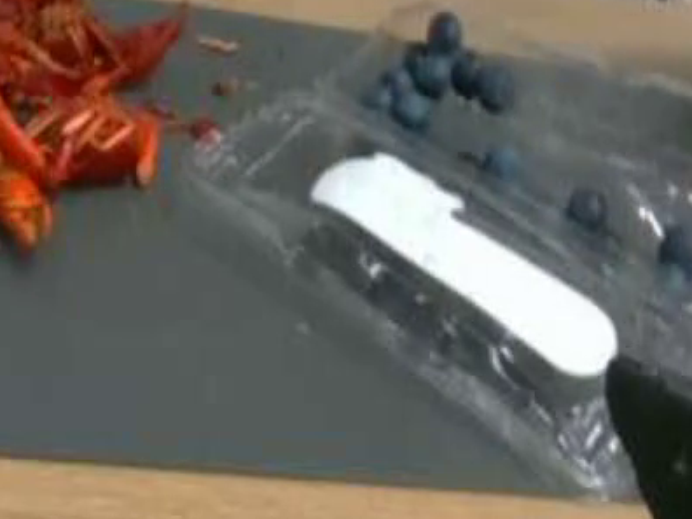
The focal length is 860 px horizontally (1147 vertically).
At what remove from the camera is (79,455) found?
244 mm

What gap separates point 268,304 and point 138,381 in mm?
71

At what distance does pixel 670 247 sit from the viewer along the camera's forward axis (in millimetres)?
414

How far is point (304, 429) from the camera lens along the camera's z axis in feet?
0.933

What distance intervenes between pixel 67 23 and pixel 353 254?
19.3cm

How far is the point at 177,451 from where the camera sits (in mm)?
258

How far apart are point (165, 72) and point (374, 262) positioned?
204 millimetres

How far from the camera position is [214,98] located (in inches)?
18.92

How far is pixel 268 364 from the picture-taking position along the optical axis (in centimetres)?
30.6

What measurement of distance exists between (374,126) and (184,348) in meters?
0.162

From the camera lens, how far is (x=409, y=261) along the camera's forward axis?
0.345 meters

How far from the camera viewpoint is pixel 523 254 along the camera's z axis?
0.369 metres

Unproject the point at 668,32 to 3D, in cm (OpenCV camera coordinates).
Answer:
(28.9, -15.5, 86.5)

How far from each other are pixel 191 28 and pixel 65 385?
32.8cm

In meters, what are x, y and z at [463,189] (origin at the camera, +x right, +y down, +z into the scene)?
(0.050, -0.022, 0.395)

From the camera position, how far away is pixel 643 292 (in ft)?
1.236

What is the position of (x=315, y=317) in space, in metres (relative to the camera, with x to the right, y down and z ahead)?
(-0.013, 0.017, 0.335)

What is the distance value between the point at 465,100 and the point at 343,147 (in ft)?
0.360
